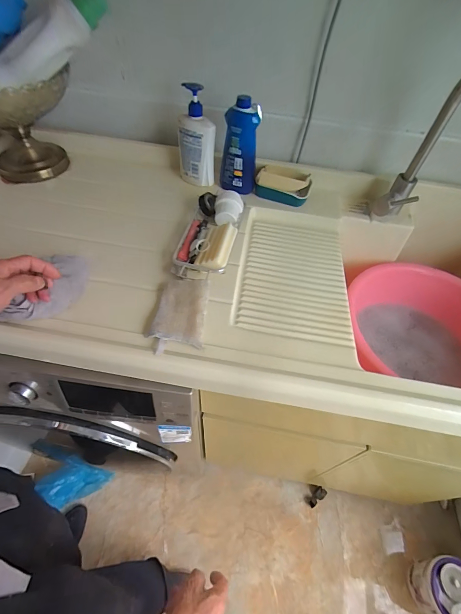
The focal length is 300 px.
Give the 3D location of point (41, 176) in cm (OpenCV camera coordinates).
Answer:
(-43.1, -29.9, 68.6)

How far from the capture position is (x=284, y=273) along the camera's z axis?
60.2cm

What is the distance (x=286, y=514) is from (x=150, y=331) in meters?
0.961

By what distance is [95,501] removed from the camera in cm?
104.9

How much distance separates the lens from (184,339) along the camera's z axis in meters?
0.456

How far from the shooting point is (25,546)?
1.362 ft

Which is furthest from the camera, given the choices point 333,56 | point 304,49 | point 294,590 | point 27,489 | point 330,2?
point 294,590

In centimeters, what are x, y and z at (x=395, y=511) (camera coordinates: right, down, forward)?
(58.4, 72.5, 105.7)

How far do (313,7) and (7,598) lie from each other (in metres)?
1.023

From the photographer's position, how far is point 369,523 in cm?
104.2

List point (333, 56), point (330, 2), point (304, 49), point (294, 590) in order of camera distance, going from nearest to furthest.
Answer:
point (330, 2) → point (333, 56) → point (304, 49) → point (294, 590)

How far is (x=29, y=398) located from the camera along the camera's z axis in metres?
0.525

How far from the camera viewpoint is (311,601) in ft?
3.037

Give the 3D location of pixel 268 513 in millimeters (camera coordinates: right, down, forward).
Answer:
(132, 719, 1041)

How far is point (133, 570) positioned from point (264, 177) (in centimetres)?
108.0

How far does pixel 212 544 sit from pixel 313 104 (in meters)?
1.331

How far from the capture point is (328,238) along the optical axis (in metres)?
0.660

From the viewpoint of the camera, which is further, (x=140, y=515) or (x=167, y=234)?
(x=140, y=515)

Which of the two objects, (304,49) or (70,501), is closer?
(304,49)

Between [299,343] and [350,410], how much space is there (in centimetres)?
12.3

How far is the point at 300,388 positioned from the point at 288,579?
3.008ft

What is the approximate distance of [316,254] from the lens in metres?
0.635
